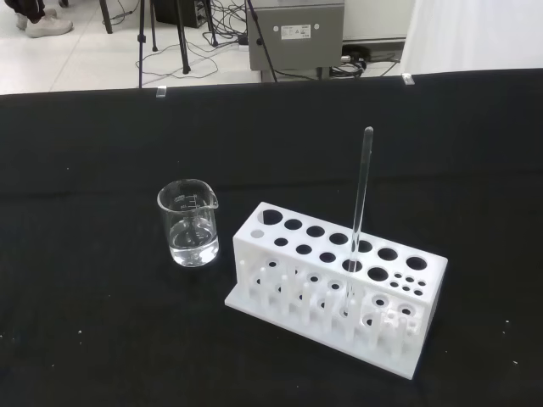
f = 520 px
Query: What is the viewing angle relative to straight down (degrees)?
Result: 50
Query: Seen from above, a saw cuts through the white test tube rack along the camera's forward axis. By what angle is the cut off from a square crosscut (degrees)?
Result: 29
